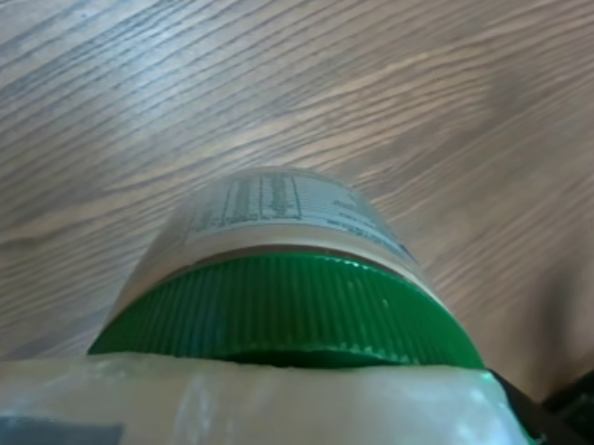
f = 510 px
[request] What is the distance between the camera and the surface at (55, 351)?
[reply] 333 mm, roughly.
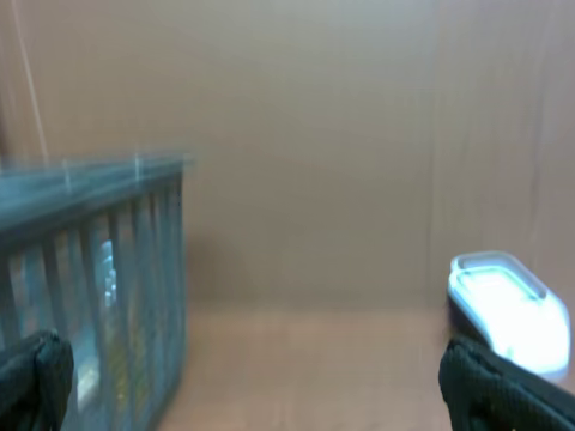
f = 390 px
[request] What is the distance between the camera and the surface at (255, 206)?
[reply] 631 mm, roughly.
